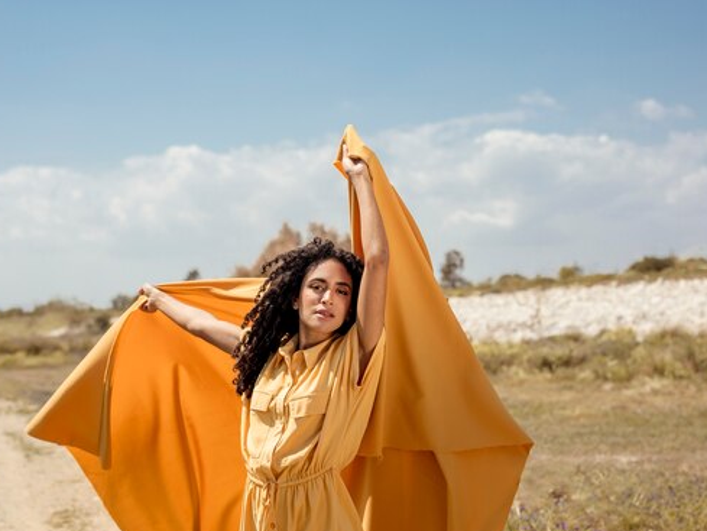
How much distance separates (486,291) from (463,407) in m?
34.4

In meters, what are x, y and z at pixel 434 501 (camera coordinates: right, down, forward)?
(0.37, 1.07, 3.87)

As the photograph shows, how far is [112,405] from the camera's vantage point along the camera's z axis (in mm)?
4592

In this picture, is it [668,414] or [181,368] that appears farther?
[668,414]

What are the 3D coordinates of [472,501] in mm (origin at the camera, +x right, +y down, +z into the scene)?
(532, 1058, 3830)

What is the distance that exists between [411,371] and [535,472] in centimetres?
784

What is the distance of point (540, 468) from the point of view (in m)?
11.3

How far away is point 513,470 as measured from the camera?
3988mm

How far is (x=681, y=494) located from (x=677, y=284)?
22.8 meters

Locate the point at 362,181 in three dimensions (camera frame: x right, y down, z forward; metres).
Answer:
(0.04, -0.35, 3.60)

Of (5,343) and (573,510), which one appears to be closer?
(573,510)

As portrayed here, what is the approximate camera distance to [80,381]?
14.7 ft

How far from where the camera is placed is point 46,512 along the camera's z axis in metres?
9.67

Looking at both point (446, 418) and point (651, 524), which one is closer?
point (446, 418)

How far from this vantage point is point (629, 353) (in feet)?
77.4

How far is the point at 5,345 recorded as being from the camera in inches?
1614

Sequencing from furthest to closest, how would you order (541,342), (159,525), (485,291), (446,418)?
(485,291) > (541,342) > (159,525) > (446,418)

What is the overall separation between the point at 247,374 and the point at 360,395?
53 centimetres

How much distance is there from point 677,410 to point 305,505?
14782 millimetres

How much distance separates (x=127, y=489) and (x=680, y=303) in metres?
27.4

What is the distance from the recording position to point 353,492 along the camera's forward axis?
3897 millimetres

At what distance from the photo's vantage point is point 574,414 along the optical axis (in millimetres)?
16455

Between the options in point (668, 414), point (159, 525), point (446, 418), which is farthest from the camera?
point (668, 414)
